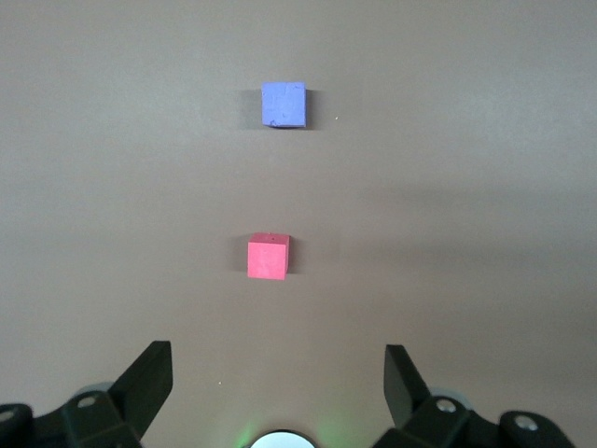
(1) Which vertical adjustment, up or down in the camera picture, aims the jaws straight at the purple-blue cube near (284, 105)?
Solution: up
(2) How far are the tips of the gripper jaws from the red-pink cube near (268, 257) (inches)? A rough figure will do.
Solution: 16
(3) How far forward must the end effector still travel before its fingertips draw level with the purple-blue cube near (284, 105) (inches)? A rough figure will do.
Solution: 15
